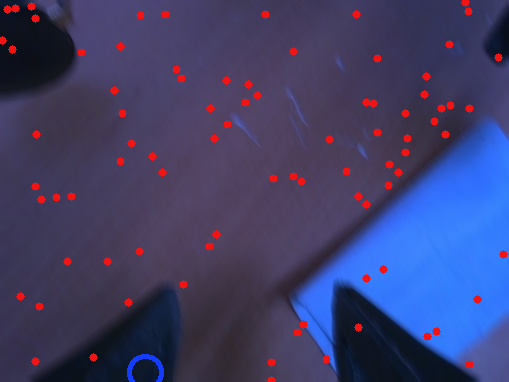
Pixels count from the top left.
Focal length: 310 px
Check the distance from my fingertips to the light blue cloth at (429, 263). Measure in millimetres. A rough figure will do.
90 millimetres.
